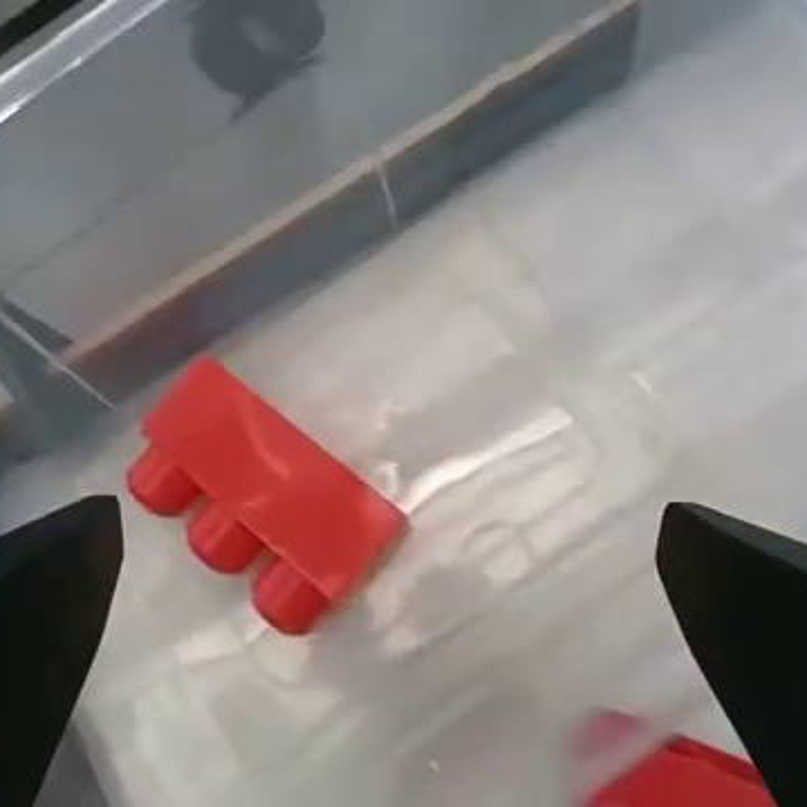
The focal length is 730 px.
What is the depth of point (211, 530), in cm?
25.0
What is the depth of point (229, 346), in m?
0.302
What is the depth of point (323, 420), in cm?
28.6
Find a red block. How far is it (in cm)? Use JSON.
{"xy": [292, 505], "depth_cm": 24.0}
